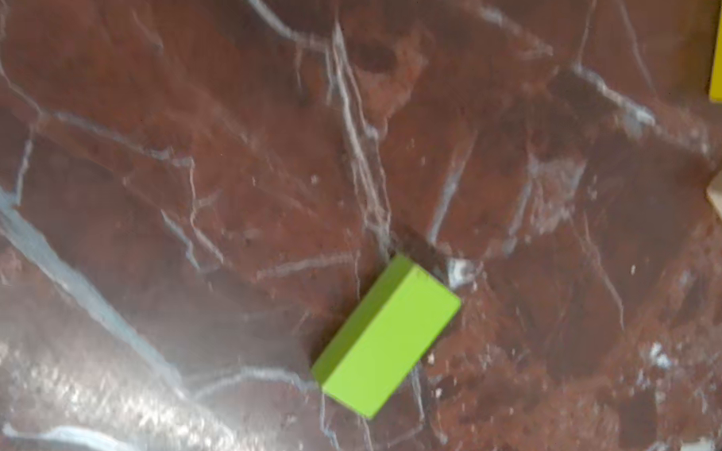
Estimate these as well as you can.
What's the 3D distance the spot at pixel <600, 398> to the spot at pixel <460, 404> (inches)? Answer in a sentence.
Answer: The estimated distance from the spot at pixel <460, 404> to the spot at pixel <600, 398> is 3 in.
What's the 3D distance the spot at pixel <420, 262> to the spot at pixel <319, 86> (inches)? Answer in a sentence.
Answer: The estimated distance from the spot at pixel <319, 86> to the spot at pixel <420, 262> is 3 in.
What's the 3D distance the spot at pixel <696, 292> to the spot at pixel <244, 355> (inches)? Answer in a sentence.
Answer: The estimated distance from the spot at pixel <244, 355> to the spot at pixel <696, 292> is 8 in.
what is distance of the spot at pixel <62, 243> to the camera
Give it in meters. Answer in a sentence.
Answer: The depth of the spot at pixel <62, 243> is 0.14 m.
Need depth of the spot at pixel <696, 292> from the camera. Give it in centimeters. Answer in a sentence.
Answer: The spot at pixel <696, 292> lies at roughly 26 cm from the camera.
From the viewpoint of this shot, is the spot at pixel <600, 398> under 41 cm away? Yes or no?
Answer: Yes
